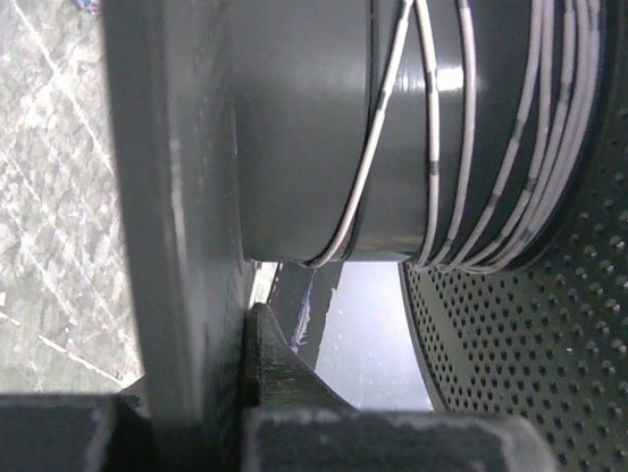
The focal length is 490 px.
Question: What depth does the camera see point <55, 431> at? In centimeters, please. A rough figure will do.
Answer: 3 cm

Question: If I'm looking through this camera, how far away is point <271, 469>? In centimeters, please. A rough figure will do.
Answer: 3 cm

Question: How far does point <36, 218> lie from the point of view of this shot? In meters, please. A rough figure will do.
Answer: 0.35 m

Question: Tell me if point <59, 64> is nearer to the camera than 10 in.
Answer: nope

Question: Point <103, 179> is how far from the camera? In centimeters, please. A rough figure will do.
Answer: 40 cm

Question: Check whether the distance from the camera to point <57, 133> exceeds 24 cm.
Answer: yep

